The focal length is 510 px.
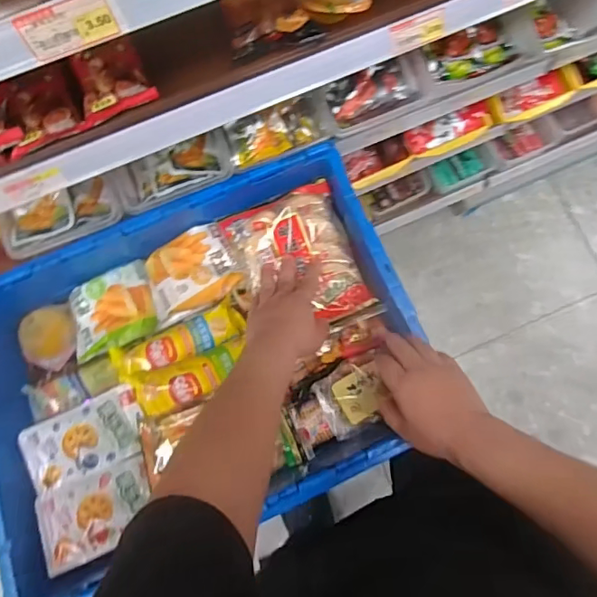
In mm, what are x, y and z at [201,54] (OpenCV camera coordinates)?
(-112, -286, 550)

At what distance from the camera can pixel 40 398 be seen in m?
0.795

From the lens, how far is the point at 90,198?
0.722 metres

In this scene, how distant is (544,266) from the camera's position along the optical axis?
136.7cm

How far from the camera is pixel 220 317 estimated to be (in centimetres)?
79.3

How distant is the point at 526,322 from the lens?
1.360 m

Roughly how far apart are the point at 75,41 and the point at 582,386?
4.603 ft

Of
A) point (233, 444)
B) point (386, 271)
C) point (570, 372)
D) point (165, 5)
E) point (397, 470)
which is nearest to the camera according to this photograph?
point (165, 5)

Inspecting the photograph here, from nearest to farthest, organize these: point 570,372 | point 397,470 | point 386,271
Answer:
point 386,271 < point 397,470 < point 570,372

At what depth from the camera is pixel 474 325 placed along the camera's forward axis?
1.354 meters

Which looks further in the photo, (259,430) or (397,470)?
(397,470)

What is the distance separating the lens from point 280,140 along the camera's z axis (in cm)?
71.1

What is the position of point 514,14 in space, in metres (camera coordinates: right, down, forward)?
(0.327, -0.430, 0.692)

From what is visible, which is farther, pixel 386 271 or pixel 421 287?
pixel 421 287

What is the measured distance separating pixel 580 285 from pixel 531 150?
39.2 centimetres

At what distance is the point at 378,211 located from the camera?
122.6cm

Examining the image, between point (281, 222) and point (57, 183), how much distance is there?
30.3 cm

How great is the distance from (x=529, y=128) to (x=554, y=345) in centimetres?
56.8

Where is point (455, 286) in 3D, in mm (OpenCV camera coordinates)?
(424, -49, 1373)

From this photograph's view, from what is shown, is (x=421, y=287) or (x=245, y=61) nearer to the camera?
(x=245, y=61)

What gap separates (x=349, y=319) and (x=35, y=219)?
18.19 inches

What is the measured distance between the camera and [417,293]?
1402 millimetres

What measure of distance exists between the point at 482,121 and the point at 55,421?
88.3cm
